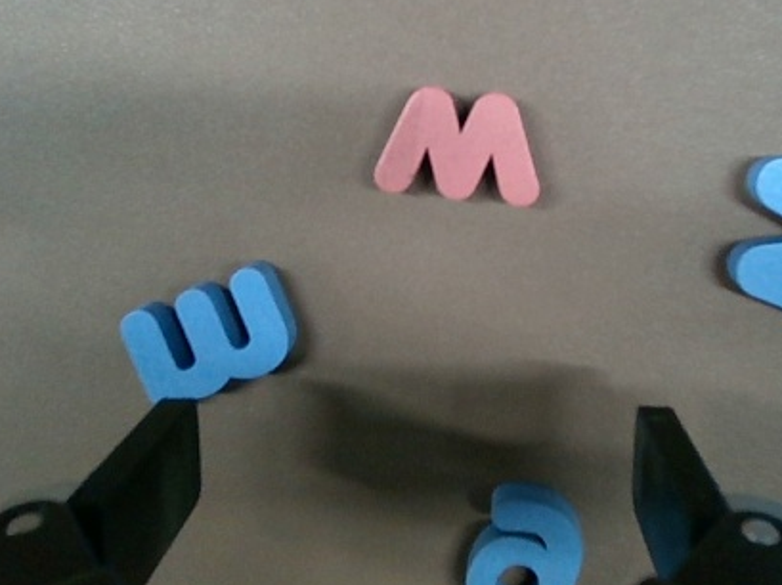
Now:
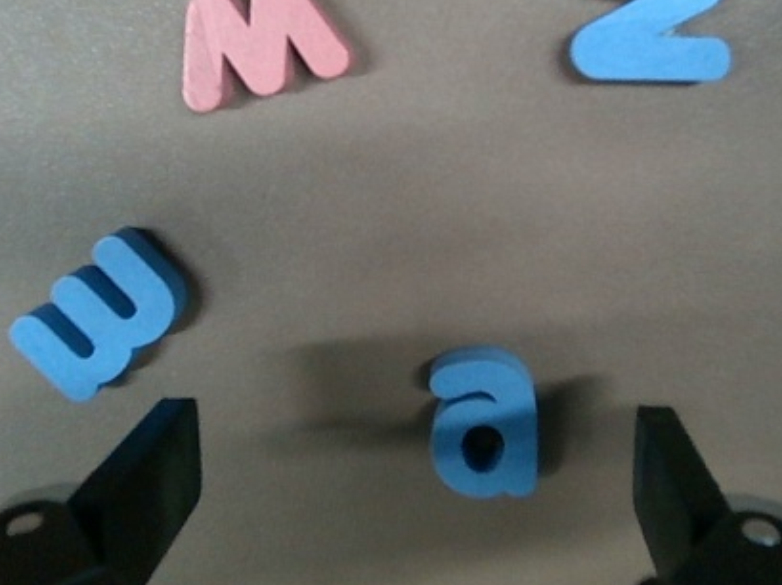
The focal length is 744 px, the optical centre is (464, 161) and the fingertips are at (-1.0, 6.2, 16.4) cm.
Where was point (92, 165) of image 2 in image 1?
[261, 197]
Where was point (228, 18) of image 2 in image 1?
[445, 119]
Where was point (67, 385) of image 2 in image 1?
[155, 389]
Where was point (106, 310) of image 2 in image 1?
[220, 334]
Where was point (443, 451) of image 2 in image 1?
[479, 575]
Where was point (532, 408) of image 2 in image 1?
[575, 569]
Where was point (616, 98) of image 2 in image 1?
[754, 314]
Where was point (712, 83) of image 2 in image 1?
out of view
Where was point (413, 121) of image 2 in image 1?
[566, 265]
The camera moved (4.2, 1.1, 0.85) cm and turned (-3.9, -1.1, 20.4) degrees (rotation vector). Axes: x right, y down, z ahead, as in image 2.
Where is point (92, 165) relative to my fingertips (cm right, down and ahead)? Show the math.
In image 1: (261, 197)
Lens distortion: small
Corrected for the turn = (261, 197) rotated by (3.9, 1.1, -20.4) degrees = (293, 213)
Parallax in x = 293 - 92 = 201 px
Pixels from centre = 293 - 464 = -171 px
Depth = (focal length · move right - pixels from centre · move ahead) / parallax = (744 · 4.2 - (-171) · 0.85) / 201 = (3124.8 - (-145.35)) / 201 = 3270.15 / 201 = 16.3 cm
Right of the camera = (x - centre x) · depth / focal length = (92 - 464) · 16.3 / 744 = -8.2 cm
Down from the camera = (y - centre y) · depth / focal length = (165 - 161) · 16.3 / 744 = 0.1 cm
From the fingertips = (right, down, depth) - fingertips = (-8.2, 0.1, 16.3) - (-1.0, 6.2, 16.4) = (-7.2, -6.1, -0.1) cm
If I closed now, would that point be between the fingertips? no
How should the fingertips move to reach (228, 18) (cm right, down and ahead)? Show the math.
In image 1: (445, 119)
Lens distortion: small
Corrected for the turn = (445, 119) rotated by (3.9, 1.1, -20.4) degrees = (436, 76)
Parallax in x = 436 - 228 = 208 px
Pixels from centre = 436 - 464 = -28 px
Depth = (focal length · move right - pixels from centre · move ahead) / parallax = (744 · 4.2 - (-28) · 0.85) / 208 = (3124.8 - (-23.8)) / 208 = 3148.6 / 208 = 15.1 cm
Right of the camera = (x - centre x) · depth / focal length = (228 - 464) · 15.1 / 744 = -4.8 cm
Down from the camera = (y - centre y) · depth / focal length = (18 - 161) · 15.1 / 744 = -2.9 cm
From the fingertips = (right, down, depth) - fingertips = (-4.8, -2.9, 15.1) - (-1.0, 6.2, 16.4) = (-3.8, -9.1, -1.3) cm
If I closed now, would that point be between the fingertips? no
